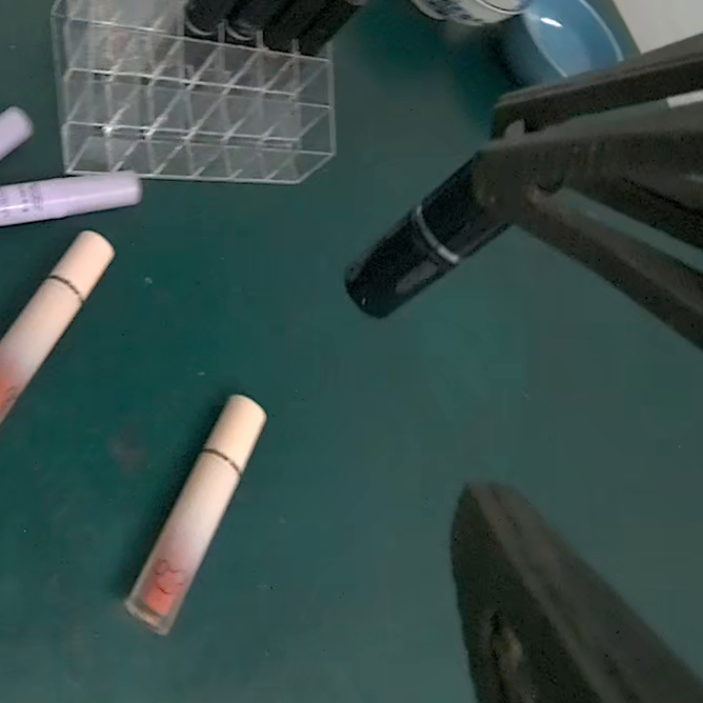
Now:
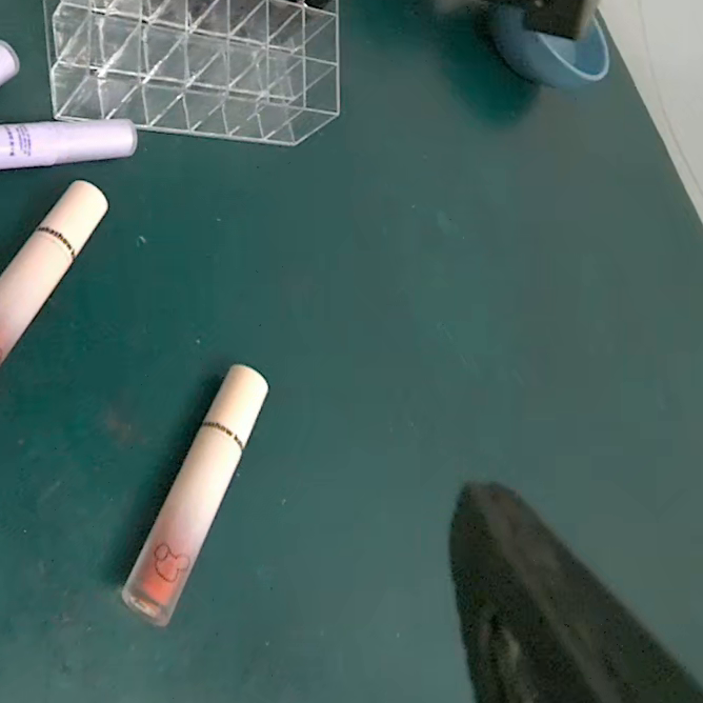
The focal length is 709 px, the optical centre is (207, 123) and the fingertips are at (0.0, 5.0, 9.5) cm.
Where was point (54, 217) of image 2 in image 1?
[63, 266]
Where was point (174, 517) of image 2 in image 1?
[174, 535]
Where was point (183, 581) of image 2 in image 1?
[182, 595]
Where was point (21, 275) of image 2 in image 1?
[34, 319]
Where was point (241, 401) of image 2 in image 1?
[239, 428]
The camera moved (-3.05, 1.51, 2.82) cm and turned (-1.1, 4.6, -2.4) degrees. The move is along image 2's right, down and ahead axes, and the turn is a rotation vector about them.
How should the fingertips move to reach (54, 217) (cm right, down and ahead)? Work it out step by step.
Same point in image 1: (63, 266)
Lens distortion: small
With the camera's turn undone = (63, 266) rotated by (1.1, -4.6, 2.4) degrees = (-2, 247)
Disparity in x = -2 - 54 = -56 px
Pixels from centre = -2 - 207 = -209 px
Depth = (focal length · move right - pixels from centre · move ahead) / disparity = (709 · (-3.05) - (-209) · 2.82) / (-56) = (-2162.45 - (-589.38)) / (-56) = -1573.07 / (-56) = 28.1 cm
Right of the camera ≈ -6.0 cm
Down from the camera ≈ 3.5 cm
From the fingertips = (right, down, depth) - fingertips = (-6.0, 3.5, 28.1) - (0.0, 5.0, 9.5) = (-6.0, -1.5, 18.6) cm
If I closed now, would that point be between the fingertips? no
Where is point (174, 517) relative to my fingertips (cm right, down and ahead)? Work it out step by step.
Same point in image 1: (174, 535)
Lens distortion: small
With the camera's turn undone = (174, 535) rotated by (1.1, -4.6, 2.4) degrees = (100, 517)
Disparity in x = 100 - 174 = -74 px
Pixels from centre = 100 - 207 = -107 px
Depth = (focal length · move right - pixels from centre · move ahead) / disparity = (709 · (-3.05) - (-107) · 2.82) / (-74) = (-2162.45 - (-301.74)) / (-74) = -1860.71 / (-74) = 25.1 cm
Right of the camera ≈ -1.2 cm
Down from the camera ≈ 13.1 cm
From the fingertips = (right, down, depth) - fingertips = (-1.2, 13.1, 25.1) - (0.0, 5.0, 9.5) = (-1.2, 8.1, 15.6) cm
If I closed now, would that point be between the fingertips? no
